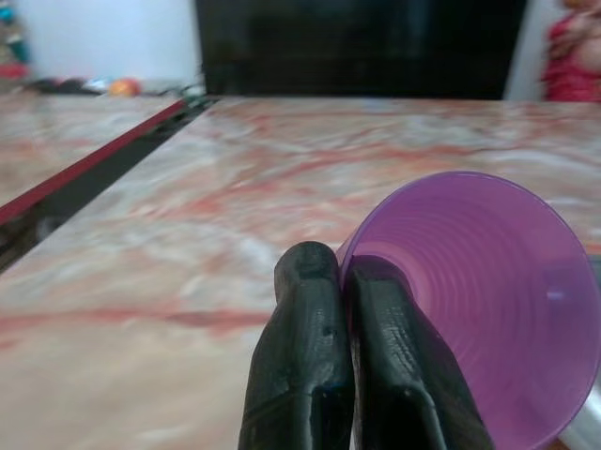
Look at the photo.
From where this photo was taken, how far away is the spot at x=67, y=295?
295 mm

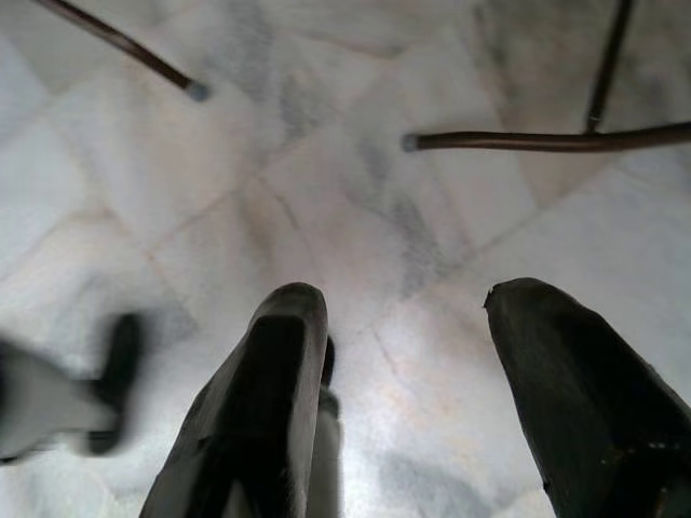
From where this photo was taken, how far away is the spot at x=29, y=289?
648 mm

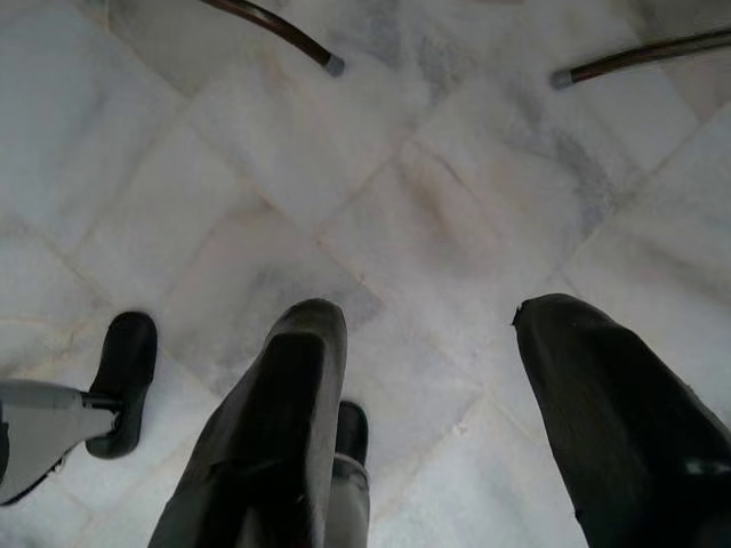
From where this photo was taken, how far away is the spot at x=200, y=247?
658 mm

